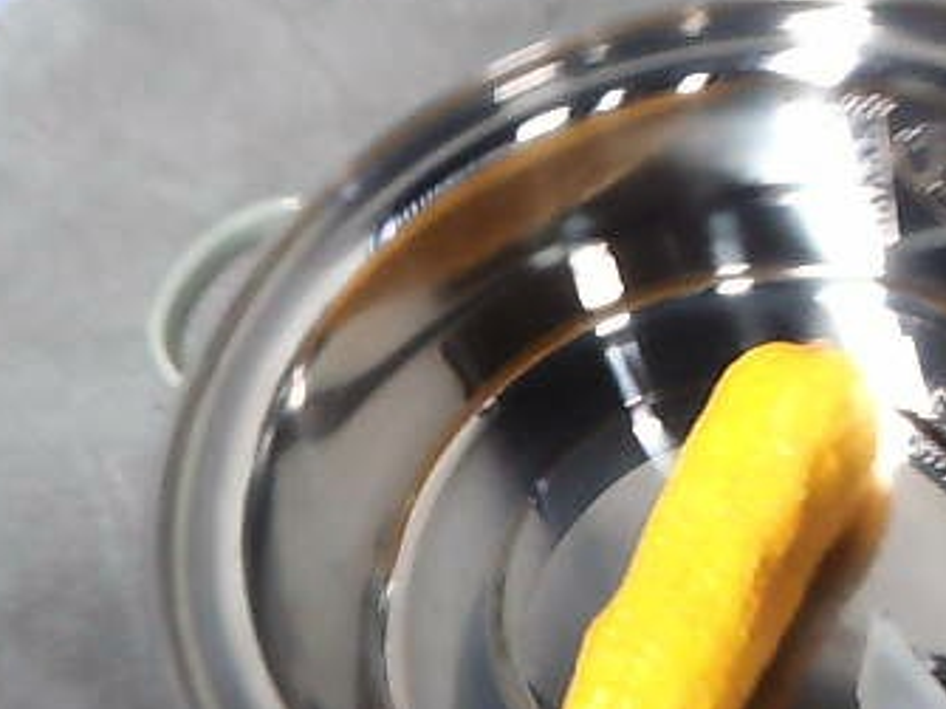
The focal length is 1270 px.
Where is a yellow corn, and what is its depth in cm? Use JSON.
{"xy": [713, 586], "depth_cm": 28.0}
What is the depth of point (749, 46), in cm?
30.6
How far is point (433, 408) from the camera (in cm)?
36.0
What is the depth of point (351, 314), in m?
0.332
